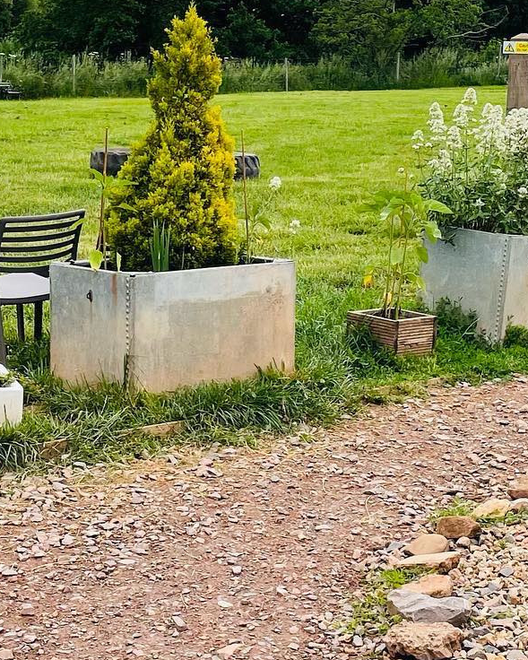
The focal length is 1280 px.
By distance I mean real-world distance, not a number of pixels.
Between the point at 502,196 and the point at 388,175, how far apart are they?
289 inches

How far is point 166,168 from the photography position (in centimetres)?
661

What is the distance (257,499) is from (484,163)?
11.0 ft

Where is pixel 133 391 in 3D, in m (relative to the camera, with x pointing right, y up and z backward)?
(-0.65, -0.31, -6.36)

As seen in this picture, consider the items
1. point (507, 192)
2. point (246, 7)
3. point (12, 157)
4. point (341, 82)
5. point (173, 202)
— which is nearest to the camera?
point (173, 202)

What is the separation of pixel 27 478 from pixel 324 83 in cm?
2868

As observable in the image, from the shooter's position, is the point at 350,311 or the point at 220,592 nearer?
the point at 220,592

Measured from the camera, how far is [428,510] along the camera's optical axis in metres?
5.48

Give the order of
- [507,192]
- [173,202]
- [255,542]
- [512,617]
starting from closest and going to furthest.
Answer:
[512,617]
[255,542]
[173,202]
[507,192]

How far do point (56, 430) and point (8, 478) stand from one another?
17.5 inches

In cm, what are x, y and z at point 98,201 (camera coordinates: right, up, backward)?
(-175, 135, -1346)

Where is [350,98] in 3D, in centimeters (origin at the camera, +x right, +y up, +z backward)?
(174, 469, -2626)

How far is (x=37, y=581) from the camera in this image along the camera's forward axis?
467 centimetres

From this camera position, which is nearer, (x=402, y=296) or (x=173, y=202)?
(x=173, y=202)

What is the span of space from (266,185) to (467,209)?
6.32 meters

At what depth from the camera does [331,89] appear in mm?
33128

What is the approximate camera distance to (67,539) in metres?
5.05

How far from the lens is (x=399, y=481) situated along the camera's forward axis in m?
5.86

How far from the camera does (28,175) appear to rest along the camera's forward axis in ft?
49.8

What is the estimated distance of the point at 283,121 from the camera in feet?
69.3

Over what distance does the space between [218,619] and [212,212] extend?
9.12ft

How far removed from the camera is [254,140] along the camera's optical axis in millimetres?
18782

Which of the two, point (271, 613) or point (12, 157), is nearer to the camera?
point (271, 613)
